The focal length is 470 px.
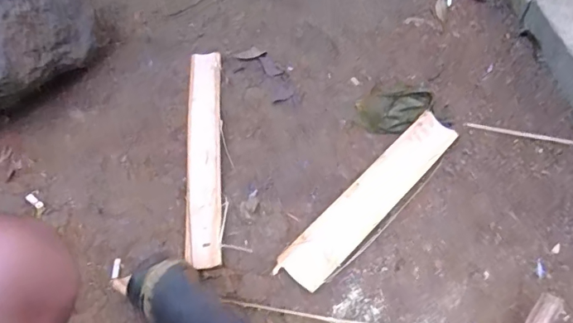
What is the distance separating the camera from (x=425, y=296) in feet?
2.054

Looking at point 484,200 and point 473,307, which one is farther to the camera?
point 484,200

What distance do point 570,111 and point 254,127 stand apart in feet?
1.625

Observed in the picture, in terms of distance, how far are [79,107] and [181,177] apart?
0.258m

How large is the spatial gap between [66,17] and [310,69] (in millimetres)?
439

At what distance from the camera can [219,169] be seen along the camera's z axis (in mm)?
737

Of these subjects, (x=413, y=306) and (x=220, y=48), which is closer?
(x=413, y=306)

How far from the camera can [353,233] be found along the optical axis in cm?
65.6

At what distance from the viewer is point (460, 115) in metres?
0.759

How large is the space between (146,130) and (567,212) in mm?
660

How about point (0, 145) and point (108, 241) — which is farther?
point (0, 145)

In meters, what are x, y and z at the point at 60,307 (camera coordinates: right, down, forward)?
(-0.176, 0.114, 0.369)

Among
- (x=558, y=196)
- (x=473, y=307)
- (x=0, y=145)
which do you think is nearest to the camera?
(x=473, y=307)

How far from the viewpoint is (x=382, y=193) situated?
69.1cm

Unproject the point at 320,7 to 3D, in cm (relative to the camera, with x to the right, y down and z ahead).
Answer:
(6.5, -30.1, 91.8)

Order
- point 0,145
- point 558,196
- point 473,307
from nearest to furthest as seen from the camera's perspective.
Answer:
point 473,307, point 558,196, point 0,145

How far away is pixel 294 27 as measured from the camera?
0.895 m

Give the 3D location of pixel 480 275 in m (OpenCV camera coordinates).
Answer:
(0.263, 0.154, 0.638)

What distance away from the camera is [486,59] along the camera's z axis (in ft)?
2.675

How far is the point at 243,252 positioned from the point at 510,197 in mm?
399

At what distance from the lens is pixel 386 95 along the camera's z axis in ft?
2.620

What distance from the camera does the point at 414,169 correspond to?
2.331ft

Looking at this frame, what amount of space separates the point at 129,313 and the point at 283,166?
308 mm
